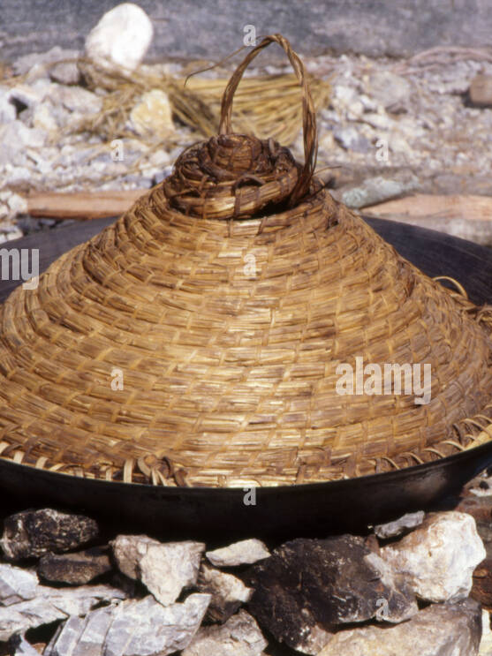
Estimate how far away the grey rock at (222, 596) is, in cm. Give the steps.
Opposite edges: (206, 562), (206, 623)
Actual size ≈ 18.9 cm
Size in pixels = 623 - 562 = 61 px
Focal length ≈ 960 px
Distance from the camera = focal length * actual size / size in pixels = 960 * 18.9 / 61 = 297.4 cm
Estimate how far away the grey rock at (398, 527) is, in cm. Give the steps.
Opposite edges: (374, 535), (425, 515)
Actual size ≈ 17.8 cm
Size in pixels = sqrt((425 - 374)^2 + (535 - 515)^2) = 55 px
Distance from the camera = focal length * actual size / size in pixels = 960 * 17.8 / 55 = 310.7 cm
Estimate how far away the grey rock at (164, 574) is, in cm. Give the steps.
Opposite edges: (112, 548), (205, 548)
Actual size ≈ 28.2 cm
Size in pixels = 205 - 112 = 93 px
Distance from the camera = focal length * actual size / size in pixels = 960 * 28.2 / 93 = 291.1 cm
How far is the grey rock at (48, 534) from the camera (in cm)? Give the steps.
Opposite edges: (0, 543), (97, 522)
Actual size ≈ 30.9 cm
Size in pixels = sqrt((97 - 0)^2 + (543 - 522)^2) = 99 px
Distance from the camera = focal length * actual size / size in pixels = 960 * 30.9 / 99 = 299.6 cm
